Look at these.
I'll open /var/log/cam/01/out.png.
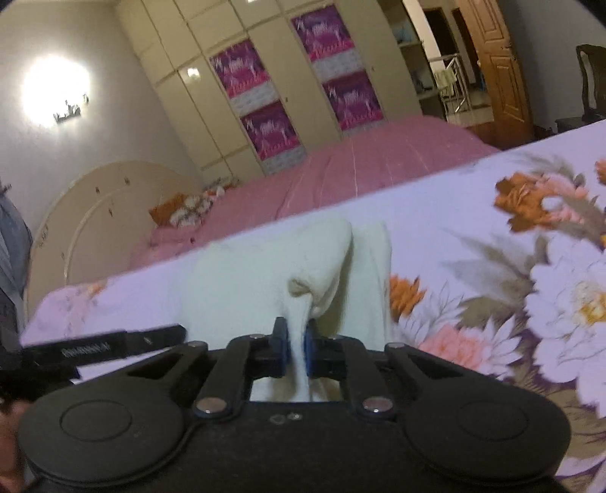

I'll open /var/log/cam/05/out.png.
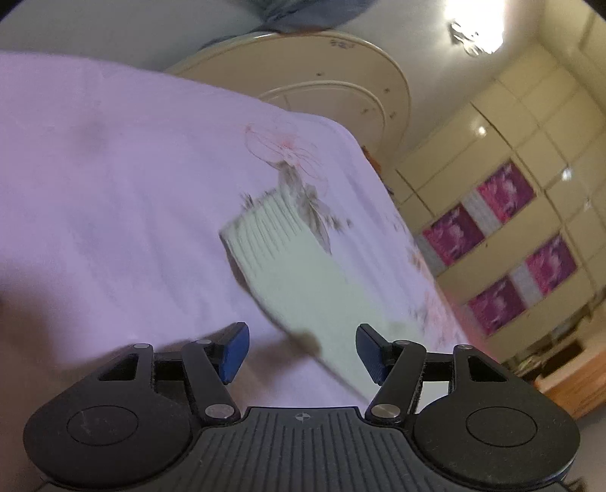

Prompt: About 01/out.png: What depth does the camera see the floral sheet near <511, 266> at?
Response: 0.6 ft

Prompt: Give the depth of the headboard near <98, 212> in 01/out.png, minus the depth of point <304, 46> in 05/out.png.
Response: 2.0 ft

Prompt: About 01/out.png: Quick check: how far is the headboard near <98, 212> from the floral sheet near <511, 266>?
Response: 5.5 ft

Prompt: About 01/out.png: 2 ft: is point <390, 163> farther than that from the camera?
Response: yes

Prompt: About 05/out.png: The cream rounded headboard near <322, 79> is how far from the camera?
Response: 2.6 ft

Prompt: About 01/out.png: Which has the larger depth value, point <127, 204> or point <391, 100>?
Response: point <391, 100>

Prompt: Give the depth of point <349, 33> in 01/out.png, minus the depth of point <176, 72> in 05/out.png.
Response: 3.6 ft

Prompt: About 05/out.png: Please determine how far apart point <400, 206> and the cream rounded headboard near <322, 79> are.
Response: 5.2 ft

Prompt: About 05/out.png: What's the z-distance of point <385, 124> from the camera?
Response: 4.3 ft

